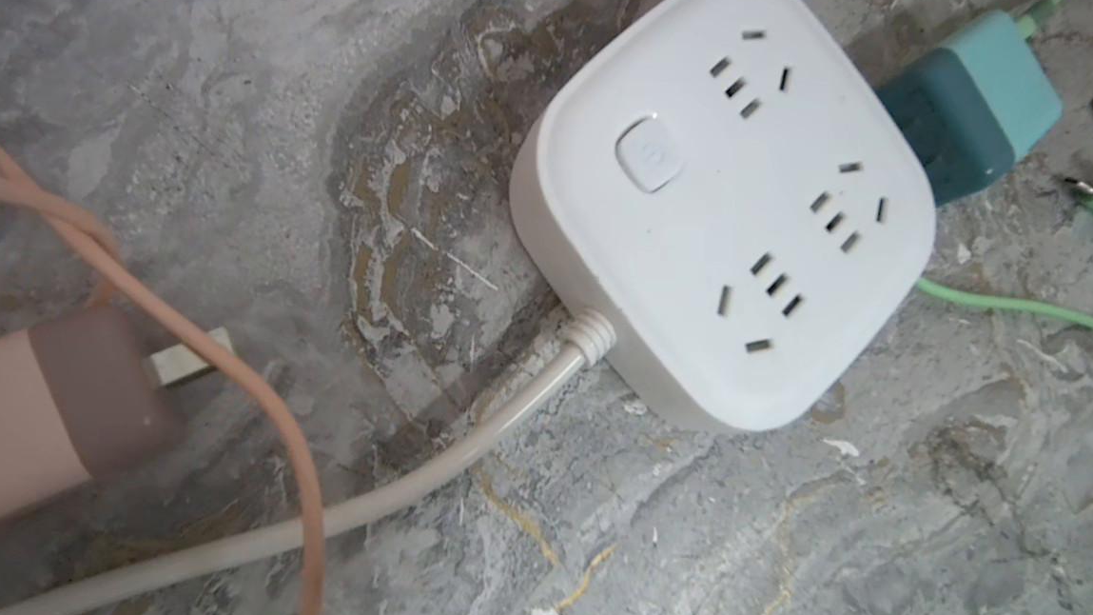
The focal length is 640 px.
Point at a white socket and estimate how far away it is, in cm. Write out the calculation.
Location: (726, 198)
Endpoints: (603, 48), (848, 365)
Size in the image = √((848 - 603)² + (365 - 48)²) = 401 px
Actual size ≈ 9.7 cm
Distance = focal length × actual size / size in the image = 640 × 9.7 / 401 = 15.5 cm
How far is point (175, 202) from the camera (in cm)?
15.8
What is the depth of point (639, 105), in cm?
15.8
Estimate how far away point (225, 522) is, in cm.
15.2
